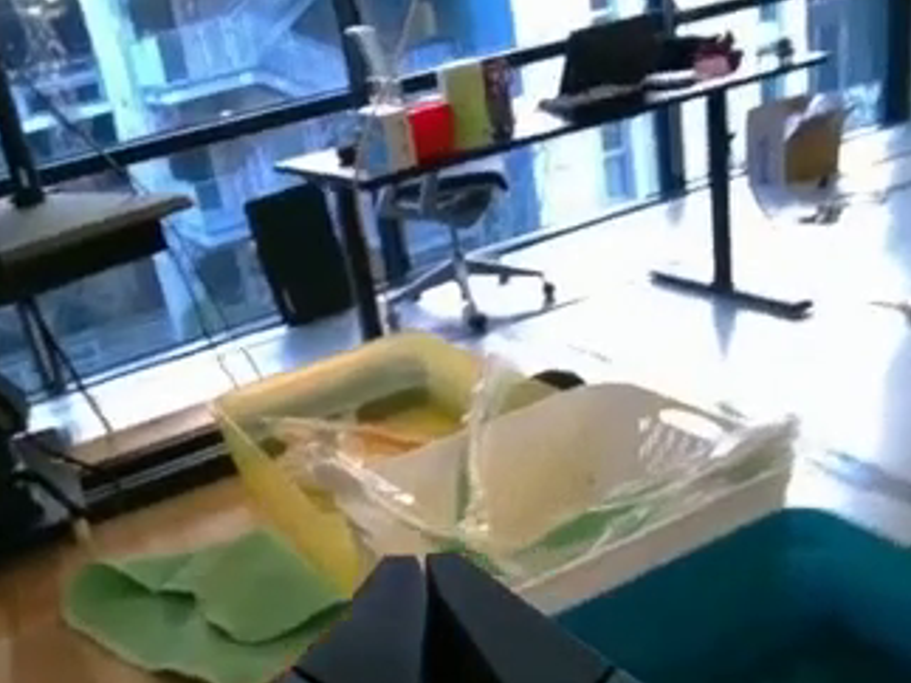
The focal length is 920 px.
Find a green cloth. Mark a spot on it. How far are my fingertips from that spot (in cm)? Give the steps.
Where the fingertips would meet: at (435, 583), depth ≈ 10.9 cm
Green cloth: at (212, 613), depth ≈ 53.9 cm
Forward = object depth - fingertip depth = 53.9 - 10.9 = 43.0 cm
Right of the fingertips ≈ -9.0 cm
Down from the fingertips ≈ 9.1 cm
Straight-line distance = √(forward² + right² + down²) = √(43.0² + (-9.0)² + 9.1²) = 44.9 cm
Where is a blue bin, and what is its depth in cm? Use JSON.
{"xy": [796, 588], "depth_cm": 41.9}
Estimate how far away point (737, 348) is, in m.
2.836
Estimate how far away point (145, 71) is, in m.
3.525
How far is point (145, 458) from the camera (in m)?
0.767
